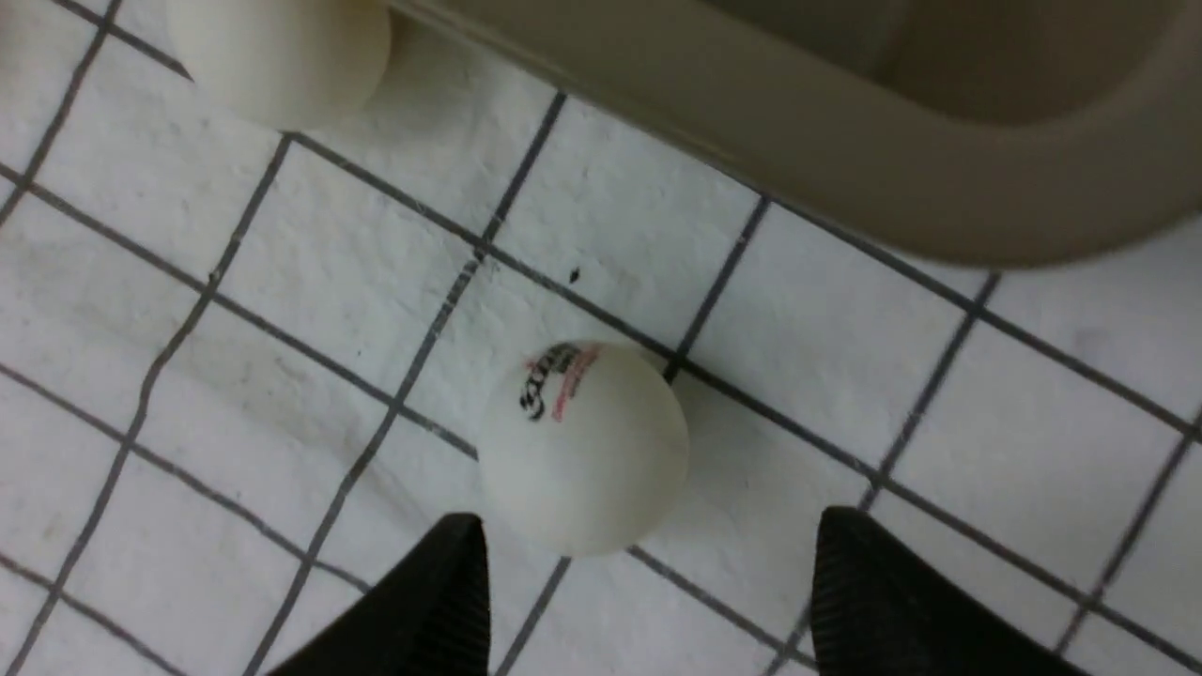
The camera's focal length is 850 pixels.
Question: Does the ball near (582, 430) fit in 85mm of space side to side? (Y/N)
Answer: Y

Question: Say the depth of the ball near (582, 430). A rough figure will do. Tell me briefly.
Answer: From the lens, the ball near (582, 430) is about 6in away.

